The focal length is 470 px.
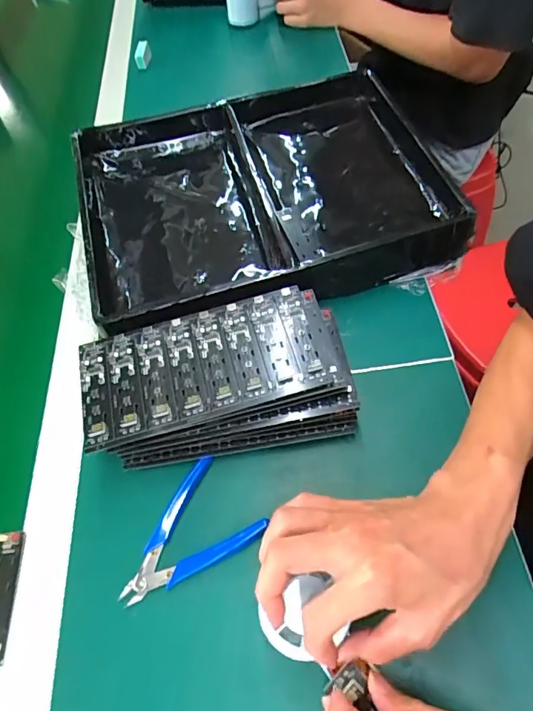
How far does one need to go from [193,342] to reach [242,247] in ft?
0.432

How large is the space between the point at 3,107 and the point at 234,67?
83.3cm

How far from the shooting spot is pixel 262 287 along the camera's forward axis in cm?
41.8

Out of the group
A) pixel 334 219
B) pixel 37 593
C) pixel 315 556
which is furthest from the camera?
pixel 334 219

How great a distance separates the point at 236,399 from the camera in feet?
1.202

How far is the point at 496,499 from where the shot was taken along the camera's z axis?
0.917 feet

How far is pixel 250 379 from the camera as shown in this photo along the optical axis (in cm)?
37.4

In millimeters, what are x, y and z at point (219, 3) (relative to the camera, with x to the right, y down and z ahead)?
(-86, -639, 824)

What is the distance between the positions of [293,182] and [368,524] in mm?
379

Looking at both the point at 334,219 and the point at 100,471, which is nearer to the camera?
the point at 100,471

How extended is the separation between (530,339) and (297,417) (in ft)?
0.634

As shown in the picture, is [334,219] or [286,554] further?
[334,219]

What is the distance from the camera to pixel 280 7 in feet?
2.474

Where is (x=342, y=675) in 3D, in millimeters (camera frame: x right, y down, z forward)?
(45, 189, 283)

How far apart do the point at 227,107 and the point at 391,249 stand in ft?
0.897

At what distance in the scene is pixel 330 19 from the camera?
0.730 m

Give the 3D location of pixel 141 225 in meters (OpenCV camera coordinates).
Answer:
(-0.138, -0.145, 0.517)

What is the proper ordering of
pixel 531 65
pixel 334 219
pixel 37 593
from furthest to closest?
pixel 531 65 > pixel 334 219 > pixel 37 593

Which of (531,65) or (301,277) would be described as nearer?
(301,277)

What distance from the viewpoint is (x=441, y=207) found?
47.2 centimetres

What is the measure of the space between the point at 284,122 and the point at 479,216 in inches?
24.69

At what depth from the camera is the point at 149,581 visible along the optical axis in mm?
363

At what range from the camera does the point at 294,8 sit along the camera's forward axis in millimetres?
727
